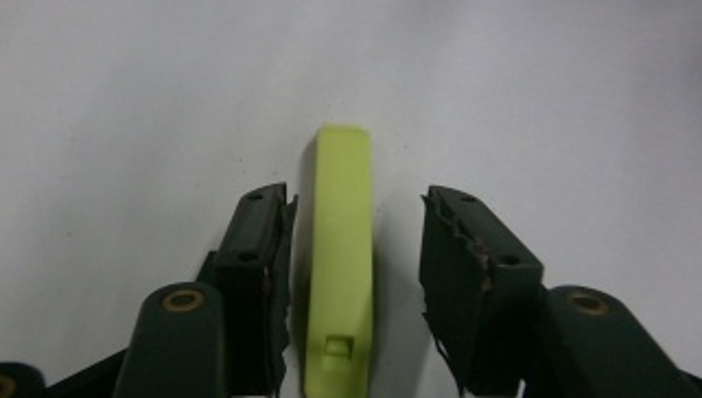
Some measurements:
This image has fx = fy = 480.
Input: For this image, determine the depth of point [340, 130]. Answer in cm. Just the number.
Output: 11.8
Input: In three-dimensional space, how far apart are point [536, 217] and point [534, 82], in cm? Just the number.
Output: 4.4
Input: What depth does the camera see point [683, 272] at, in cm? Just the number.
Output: 12.3
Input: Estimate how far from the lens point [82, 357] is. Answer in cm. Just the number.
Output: 9.7
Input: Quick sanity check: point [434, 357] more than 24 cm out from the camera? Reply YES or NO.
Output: NO
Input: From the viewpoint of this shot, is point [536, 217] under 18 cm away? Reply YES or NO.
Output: YES
